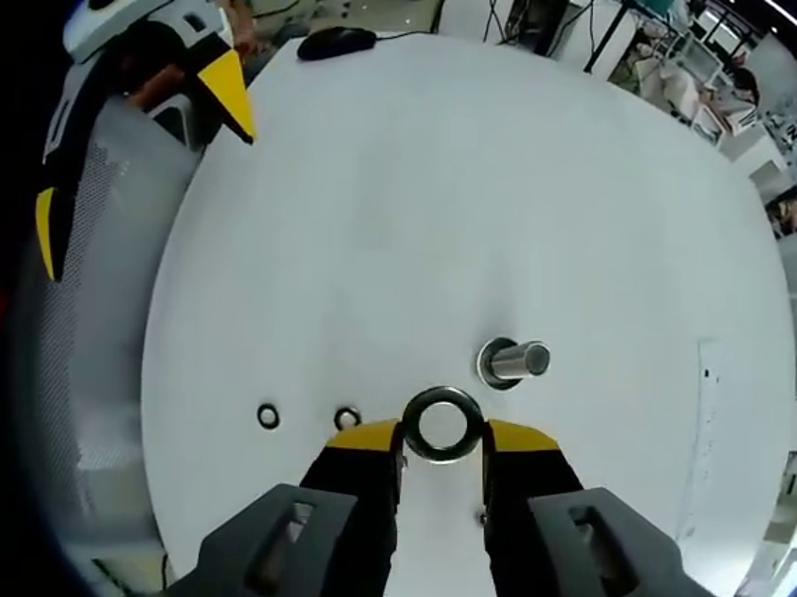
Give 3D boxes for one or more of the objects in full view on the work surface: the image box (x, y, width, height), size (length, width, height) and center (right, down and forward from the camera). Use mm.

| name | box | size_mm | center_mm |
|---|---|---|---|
| metal peg with base | [475, 337, 76, 53] | [32, 26, 65] | [62, 38, 163] |

